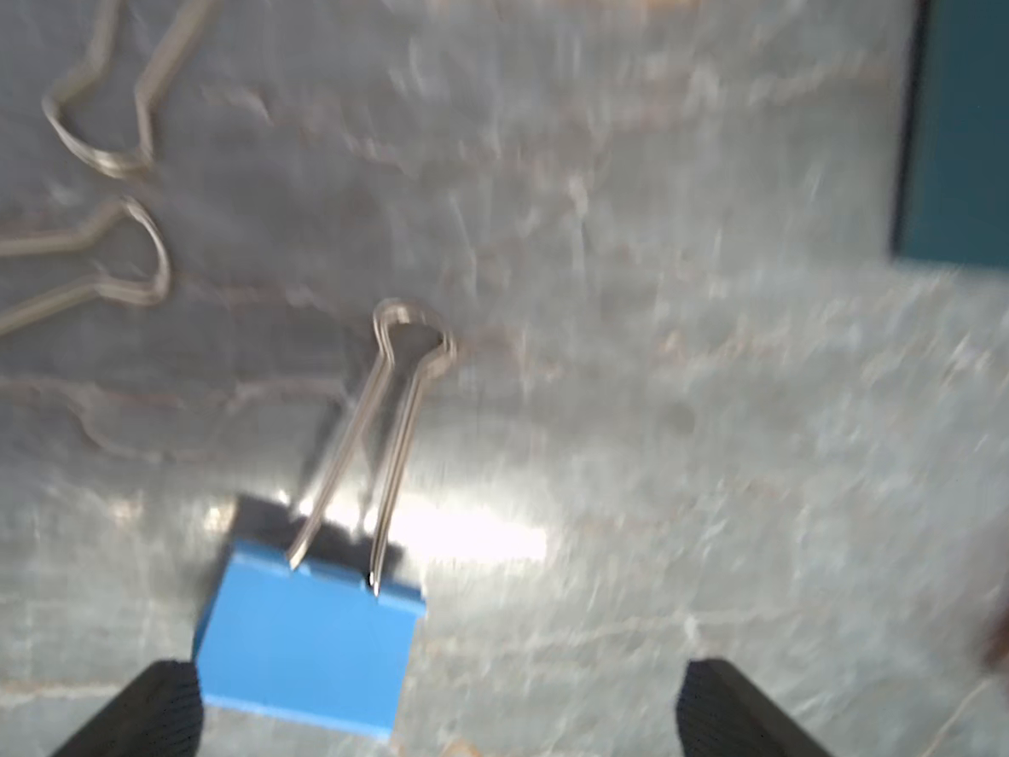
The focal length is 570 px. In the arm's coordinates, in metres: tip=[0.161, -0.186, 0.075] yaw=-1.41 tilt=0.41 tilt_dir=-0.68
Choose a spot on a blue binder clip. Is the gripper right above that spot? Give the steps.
Blue binder clip: pixel (305, 633)
Going straight down, the gripper lands at: (353, 515)
Error right in the image ~ -0.016 m
Error up in the image ~ -0.018 m
Image right, in the arm's axes = (cos(yaw), sin(yaw)) = (cos(-1.41), sin(-1.41)) = (0.160, -0.987)
Image up, in the arm's axes = (-sin(yaw), cos(yaw)) = (0.987, 0.160)
Move = error right * image right + error up * image up = -0.016 * (0.160, -0.987) + (-0.018) * (0.987, 0.160) = (-0.020, 0.013) m
Goal = tip + move = (0.161, -0.186) + (-0.020, 0.013) = (0.141, -0.173) m
Distance to move = sqrt((-0.020)**2 + 0.013**2) = 0.024 m
Lined up (within 0.02 m)? 0.024 >= 0.02, so no
